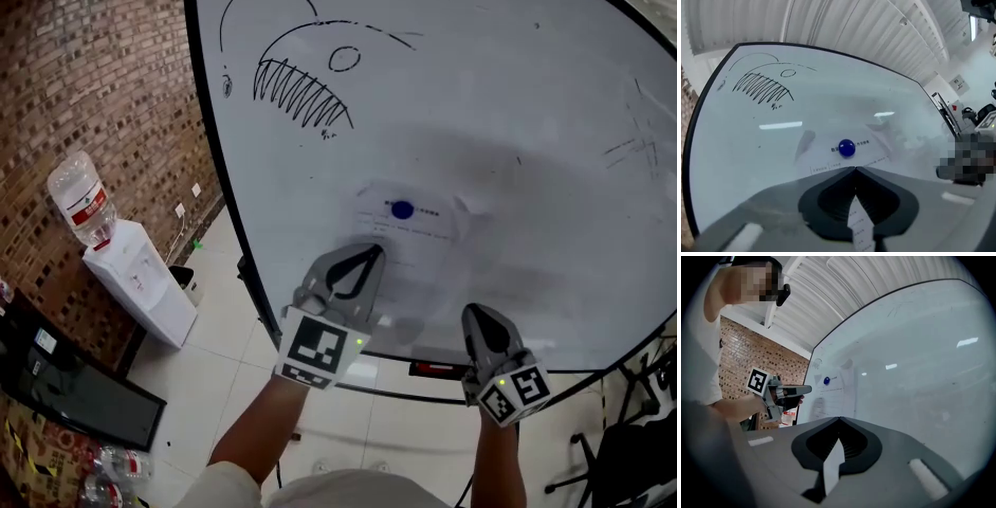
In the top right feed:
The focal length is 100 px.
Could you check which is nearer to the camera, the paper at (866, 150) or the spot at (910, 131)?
paper at (866, 150)
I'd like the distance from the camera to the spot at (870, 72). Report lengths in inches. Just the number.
13.5
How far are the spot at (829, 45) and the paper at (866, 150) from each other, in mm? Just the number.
1576
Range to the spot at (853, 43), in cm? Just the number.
119.6
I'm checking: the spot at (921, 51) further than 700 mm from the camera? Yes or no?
yes
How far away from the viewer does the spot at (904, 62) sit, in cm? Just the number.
167.7
